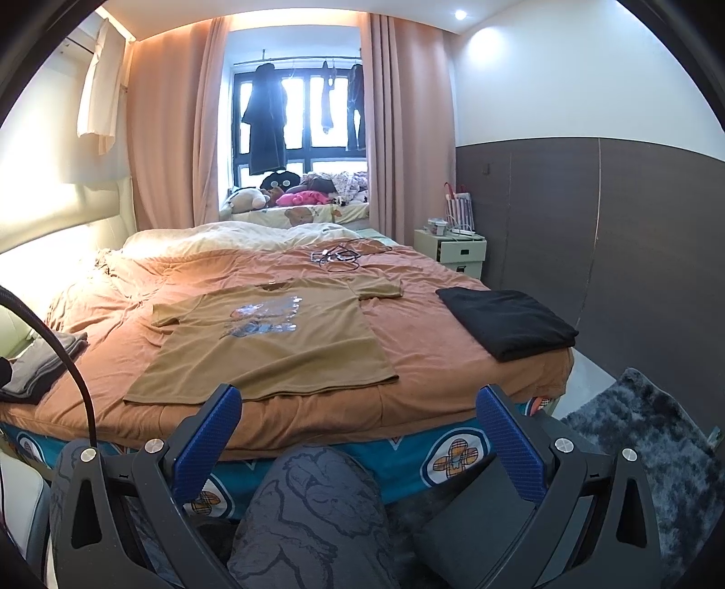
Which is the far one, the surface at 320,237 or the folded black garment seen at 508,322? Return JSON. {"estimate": "surface at 320,237"}
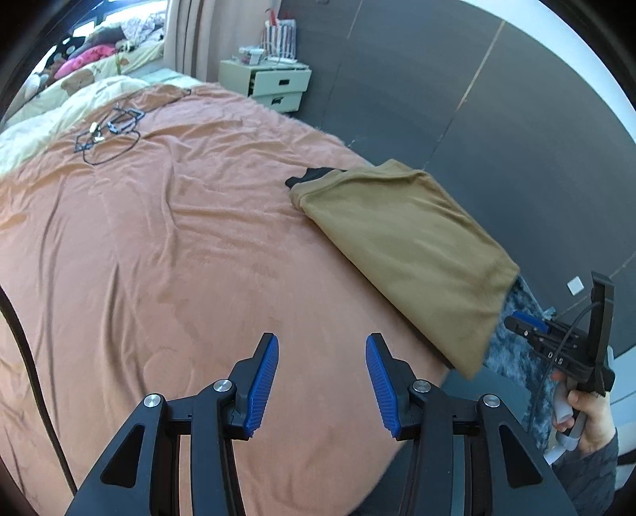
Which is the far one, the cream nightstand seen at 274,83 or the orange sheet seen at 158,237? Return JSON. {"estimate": "cream nightstand"}
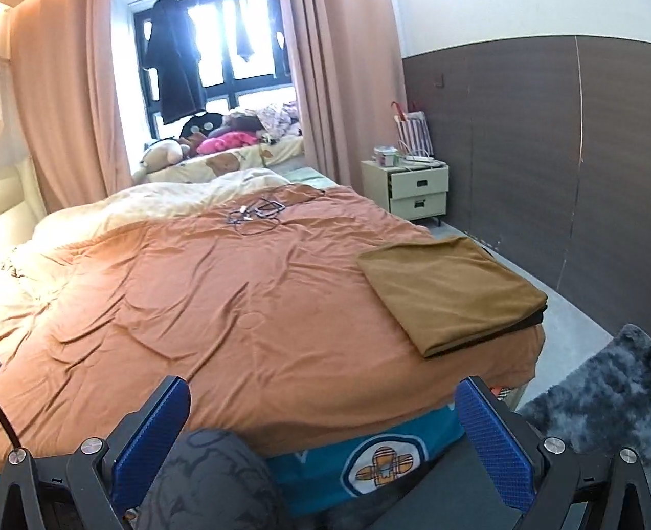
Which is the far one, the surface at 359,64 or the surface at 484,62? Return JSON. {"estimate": "surface at 359,64"}
